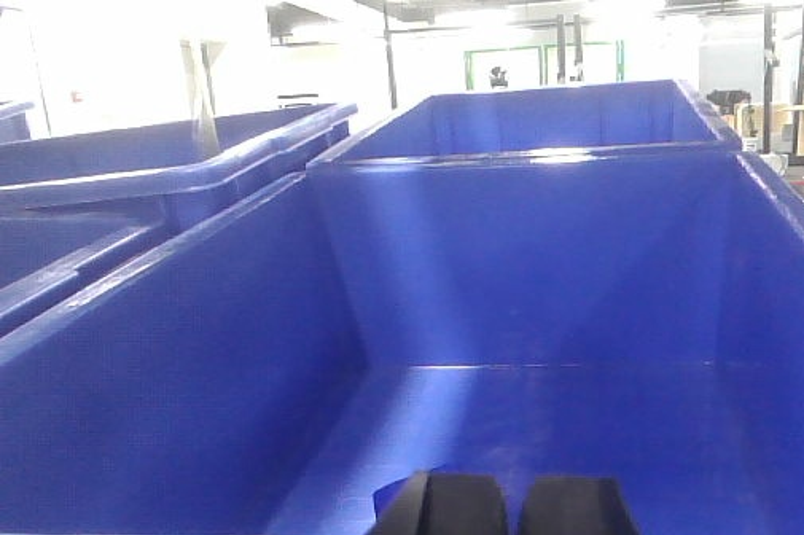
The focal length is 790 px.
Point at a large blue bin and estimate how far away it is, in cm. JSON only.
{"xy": [593, 118], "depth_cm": 93.4}
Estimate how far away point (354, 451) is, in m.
0.541
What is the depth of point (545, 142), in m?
0.949
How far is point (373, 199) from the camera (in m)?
0.613
